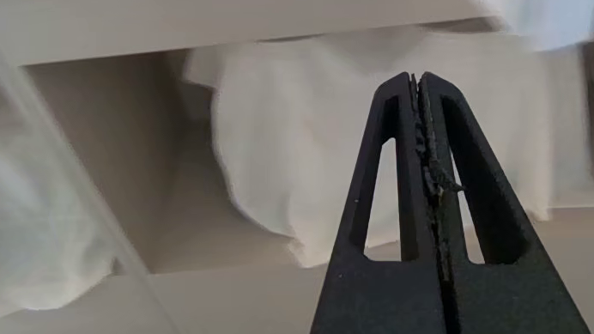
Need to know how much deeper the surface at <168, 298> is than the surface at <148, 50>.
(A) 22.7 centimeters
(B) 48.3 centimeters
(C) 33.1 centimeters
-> C
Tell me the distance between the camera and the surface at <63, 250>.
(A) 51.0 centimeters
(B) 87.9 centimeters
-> B
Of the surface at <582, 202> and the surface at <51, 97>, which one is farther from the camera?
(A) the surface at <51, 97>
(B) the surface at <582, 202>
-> B
